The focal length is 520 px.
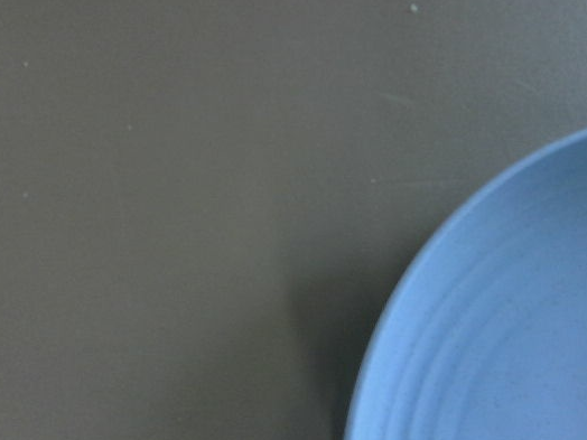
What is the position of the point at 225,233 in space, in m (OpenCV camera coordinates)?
(-0.021, 0.004, 0.159)

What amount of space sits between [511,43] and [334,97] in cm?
6.0

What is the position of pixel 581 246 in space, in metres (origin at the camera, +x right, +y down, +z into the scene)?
(0.092, 0.009, 0.163)

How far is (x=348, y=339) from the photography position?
16.1cm

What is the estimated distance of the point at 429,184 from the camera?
0.163 m

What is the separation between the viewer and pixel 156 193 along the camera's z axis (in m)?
0.158

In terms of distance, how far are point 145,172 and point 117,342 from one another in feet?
0.168

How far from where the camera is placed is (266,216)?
16.0cm

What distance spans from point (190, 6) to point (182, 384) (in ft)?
0.376

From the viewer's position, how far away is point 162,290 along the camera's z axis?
0.518ft

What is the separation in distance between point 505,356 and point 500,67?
0.301 ft

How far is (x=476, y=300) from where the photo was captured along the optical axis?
0.160 meters

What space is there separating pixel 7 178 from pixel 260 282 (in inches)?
3.17

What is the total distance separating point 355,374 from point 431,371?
23mm

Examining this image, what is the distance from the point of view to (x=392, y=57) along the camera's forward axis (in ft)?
0.533

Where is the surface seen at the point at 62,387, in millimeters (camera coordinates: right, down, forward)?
(-68, 50, 156)

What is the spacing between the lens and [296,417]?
160mm

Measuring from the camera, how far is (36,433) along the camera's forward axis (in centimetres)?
15.5
